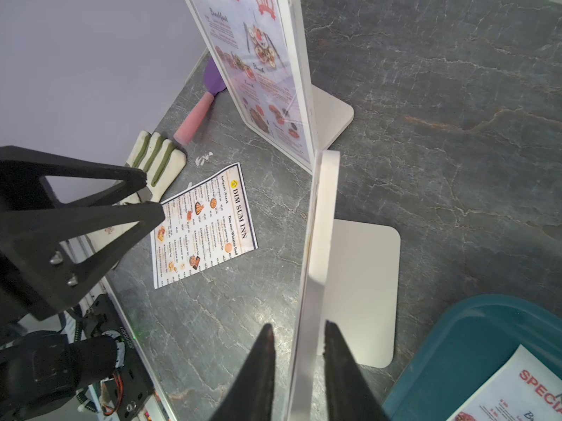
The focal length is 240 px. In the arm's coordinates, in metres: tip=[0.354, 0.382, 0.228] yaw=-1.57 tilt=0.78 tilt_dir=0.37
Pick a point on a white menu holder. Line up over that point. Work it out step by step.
White menu holder: at (350, 253)
Where the gripper would land: (301, 337)
Offset right in the image ≈ -0.005 m (as if seen from straight overhead; perspective puts the point's pixel right of the landing spot)
Offset up in the image ≈ 0.045 m
Image right, in the arm's axes = (cos(yaw), sin(yaw)) = (cos(-1.57), sin(-1.57)) = (0.001, -1.000)
Image up, in the arm's axes = (-sin(yaw), cos(yaw)) = (1.000, 0.001)
Move = offset right × image right + offset up × image up = -0.005 × (0.001, -1.000) + 0.045 × (1.000, 0.001) = (0.045, 0.005) m
Target = tip + move = (0.354, 0.382) + (0.045, 0.005) = (0.399, 0.387) m
Length of the move = √(0.045² + 0.005²) = 0.045 m
Already lined up (within 0.02 m)? 0.045 ≥ 0.02, so no
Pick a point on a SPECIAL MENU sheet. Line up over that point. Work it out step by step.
SPECIAL MENU sheet: at (203, 234)
Where the gripper would land: (301, 337)
Offset right in the image ≈ -0.242 m
Offset up in the image ≈ 0.077 m
Image right, in the arm's axes = (cos(yaw), sin(yaw)) = (cos(-1.57), sin(-1.57)) = (0.001, -1.000)
Image up, in the arm's axes = (-sin(yaw), cos(yaw)) = (1.000, 0.001)
Move = offset right × image right + offset up × image up = -0.242 × (0.001, -1.000) + 0.077 × (1.000, 0.001) = (0.077, 0.242) m
Target = tip + move = (0.354, 0.382) + (0.077, 0.242) = (0.431, 0.624) m
Length of the move = √(0.077² + 0.242²) = 0.254 m
Already lined up (within 0.02 m)? 0.254 ≥ 0.02, so no
